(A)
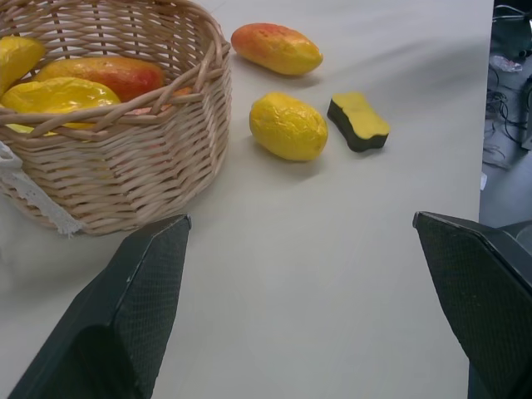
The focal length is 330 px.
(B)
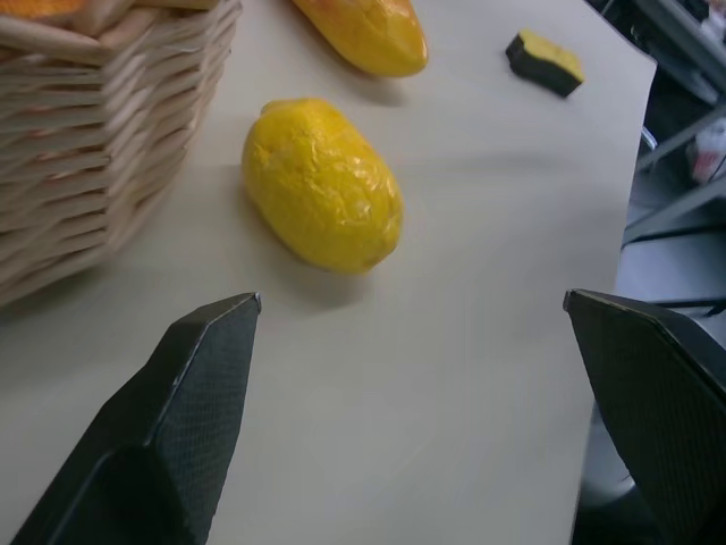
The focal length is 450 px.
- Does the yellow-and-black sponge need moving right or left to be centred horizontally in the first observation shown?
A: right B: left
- B
